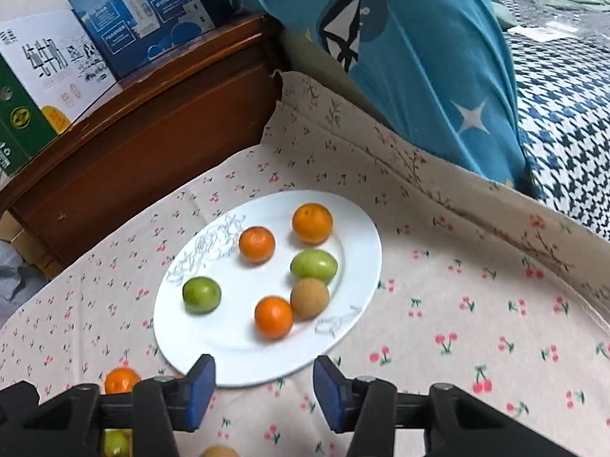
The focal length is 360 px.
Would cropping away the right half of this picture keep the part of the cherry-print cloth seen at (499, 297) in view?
no

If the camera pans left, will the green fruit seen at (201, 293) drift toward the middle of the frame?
yes

